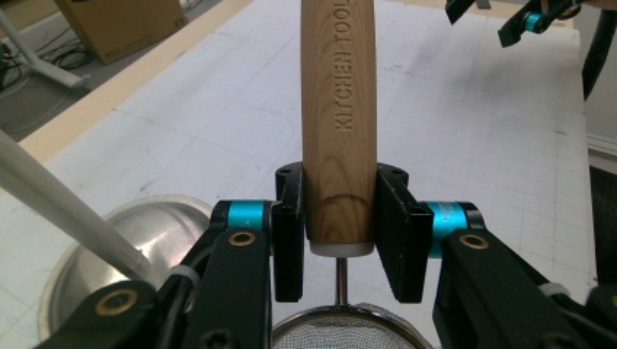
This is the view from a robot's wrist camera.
I need to know: is pixel x=309, y=169 nearer the camera than pixel x=34, y=86 is?
Answer:
Yes
Which is farther out, the wooden handle at x=338, y=124 or pixel x=485, y=167?
Answer:
Pixel x=485, y=167
distance the wooden handle at x=338, y=124 and pixel x=309, y=169
Report lengths in millimeters.
Answer:
17 millimetres
Depth-wise, which is further back, pixel x=60, y=73 or pixel x=54, y=125?
Answer:
Pixel x=60, y=73
what depth is pixel x=552, y=182 at
Report lengths in millimeters.
Answer:
287 millimetres
Pixel x=462, y=90 is how far from the camera, in millimeters?
Answer:
375 millimetres
